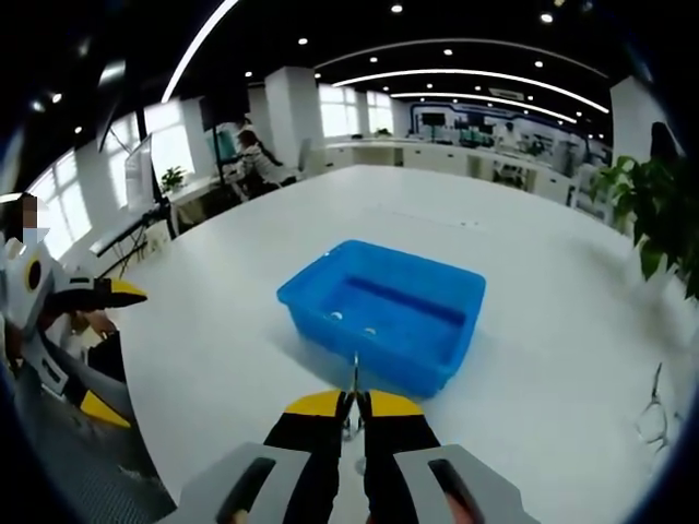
In camera coordinates, the spot at pixel (189, 264) has a depth of 39.0cm.
The Euclidean distance from the spot at pixel (228, 420) to the container seen at (382, 311) measures 19.0cm.
The spot at pixel (486, 104) has a depth from the camera of 344.8cm.
Looking through the camera, the spot at pixel (263, 403) is about 16.9cm away.
The range from the camera to the container seen at (382, 311) is 24.6cm.
Of the spot at pixel (228, 420) and the spot at pixel (497, 325), the camera is closer to the spot at pixel (228, 420).
